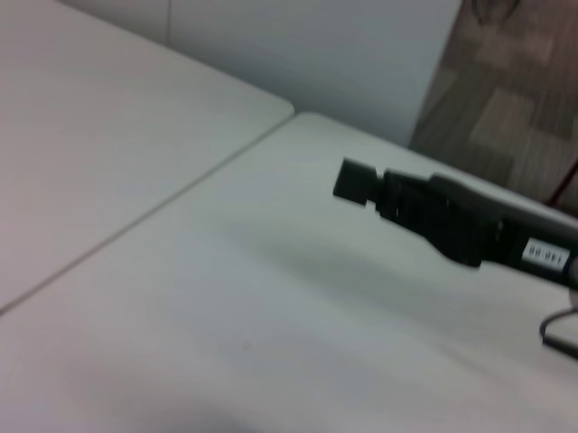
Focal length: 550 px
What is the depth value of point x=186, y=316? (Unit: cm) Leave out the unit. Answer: 40.1
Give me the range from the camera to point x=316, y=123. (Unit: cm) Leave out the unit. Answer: 71.3
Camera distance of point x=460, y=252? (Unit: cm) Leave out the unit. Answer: 31.8
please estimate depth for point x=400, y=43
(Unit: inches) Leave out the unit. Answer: 26.5
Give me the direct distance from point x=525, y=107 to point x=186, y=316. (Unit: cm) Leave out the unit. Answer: 271.9
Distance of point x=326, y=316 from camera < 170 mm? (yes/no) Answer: no
